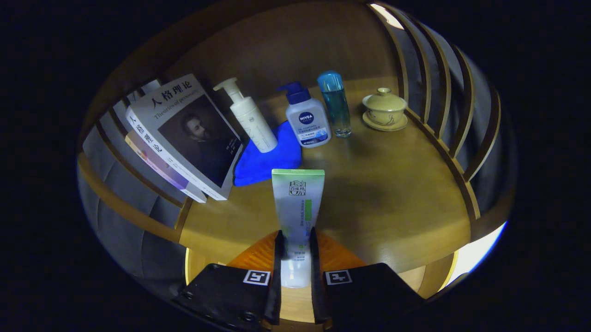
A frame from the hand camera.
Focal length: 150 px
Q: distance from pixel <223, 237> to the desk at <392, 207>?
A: 10.2 in.
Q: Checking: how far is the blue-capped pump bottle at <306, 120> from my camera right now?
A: 8.8 in.
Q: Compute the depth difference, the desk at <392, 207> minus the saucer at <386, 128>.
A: -2.8 in.
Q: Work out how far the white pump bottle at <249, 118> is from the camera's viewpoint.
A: 9.2 in.
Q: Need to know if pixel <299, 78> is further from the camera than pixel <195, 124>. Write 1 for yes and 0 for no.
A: 1
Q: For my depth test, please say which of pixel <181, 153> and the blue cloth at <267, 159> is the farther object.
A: The blue cloth at <267, 159>.
